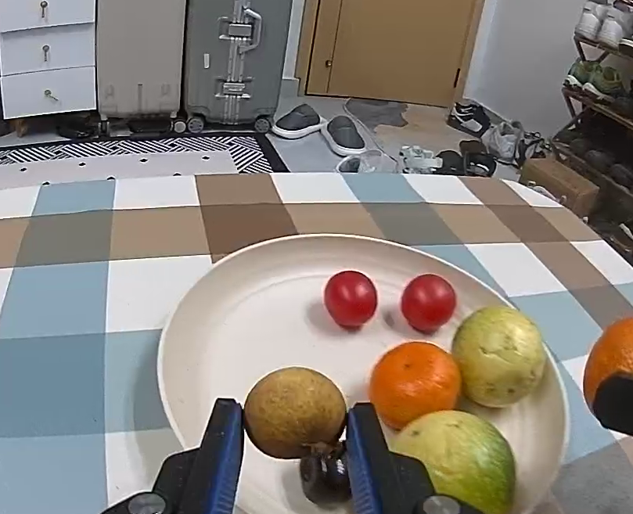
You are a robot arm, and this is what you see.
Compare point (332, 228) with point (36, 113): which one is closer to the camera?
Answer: Point (332, 228), I think.
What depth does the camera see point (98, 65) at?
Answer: Somewhere near 1.39 m.
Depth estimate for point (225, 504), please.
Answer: Maybe 0.09 m.
